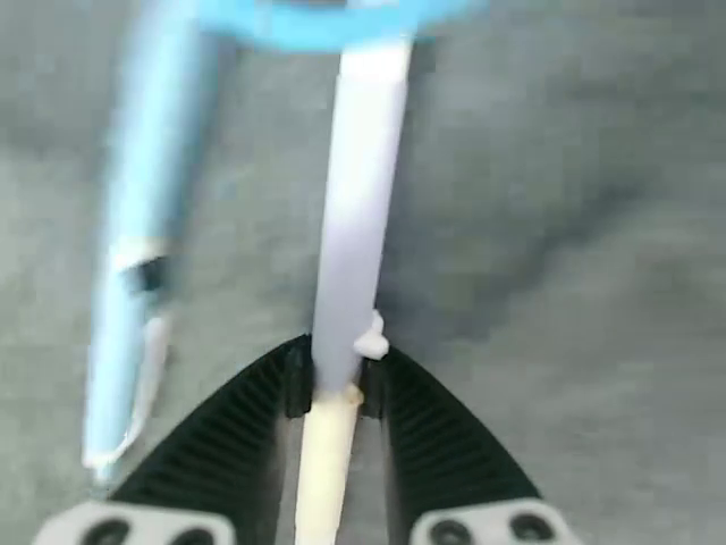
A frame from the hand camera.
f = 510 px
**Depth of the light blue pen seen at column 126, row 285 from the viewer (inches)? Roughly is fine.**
5 inches

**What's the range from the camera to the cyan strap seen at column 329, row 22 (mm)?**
90 millimeters

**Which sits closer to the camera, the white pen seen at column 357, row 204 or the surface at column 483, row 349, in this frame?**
the white pen seen at column 357, row 204

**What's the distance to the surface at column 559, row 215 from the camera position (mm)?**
109 millimeters

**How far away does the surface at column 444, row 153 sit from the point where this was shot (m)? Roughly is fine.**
0.10 meters

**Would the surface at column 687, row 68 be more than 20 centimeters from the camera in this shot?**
no

